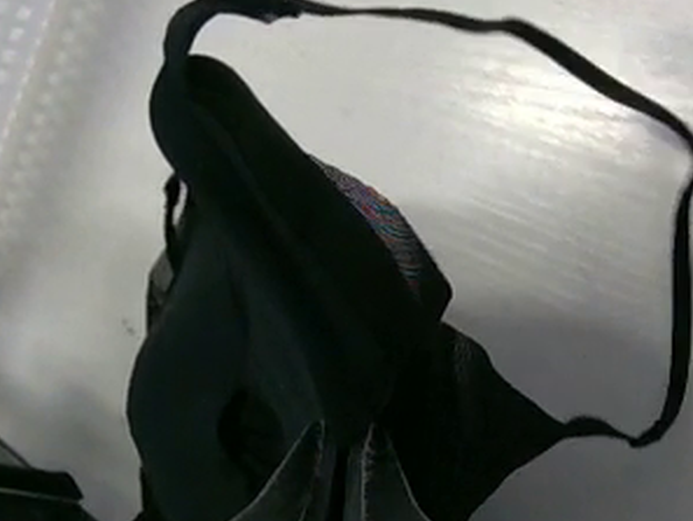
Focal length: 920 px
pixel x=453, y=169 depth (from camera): 30.1 centimetres
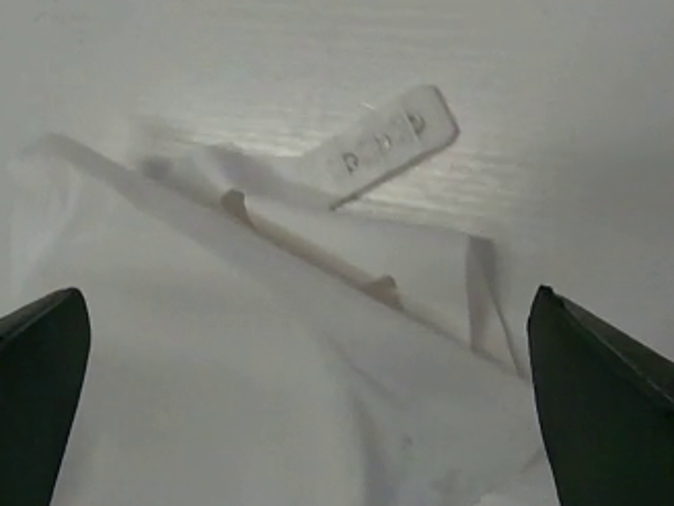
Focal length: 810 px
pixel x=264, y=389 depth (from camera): 25.2 centimetres
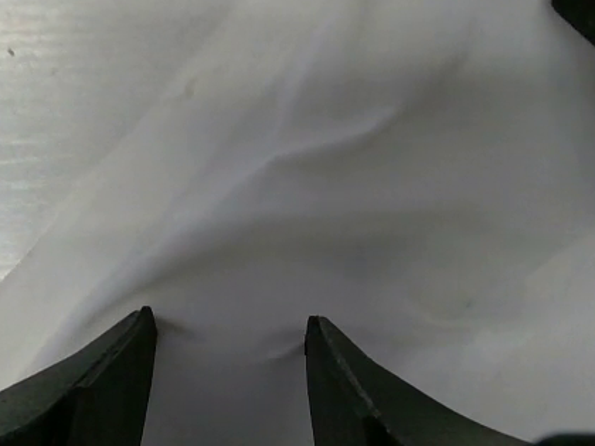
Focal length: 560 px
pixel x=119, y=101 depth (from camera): 14.7 centimetres
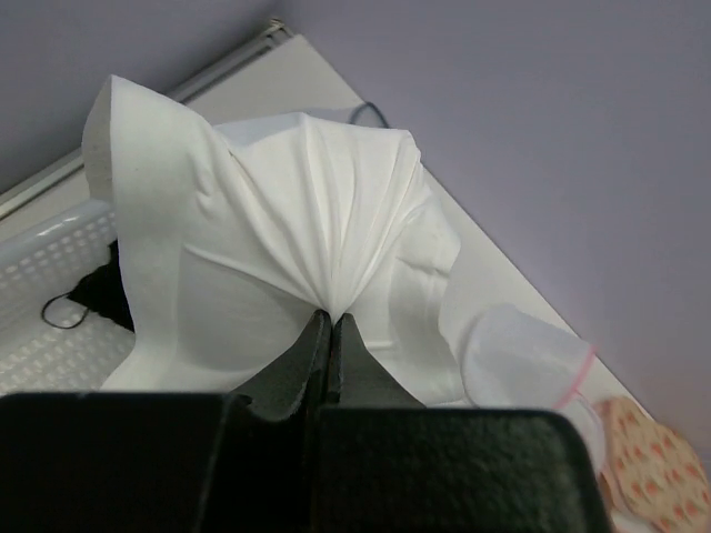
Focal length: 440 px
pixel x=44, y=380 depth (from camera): 37.4 centimetres
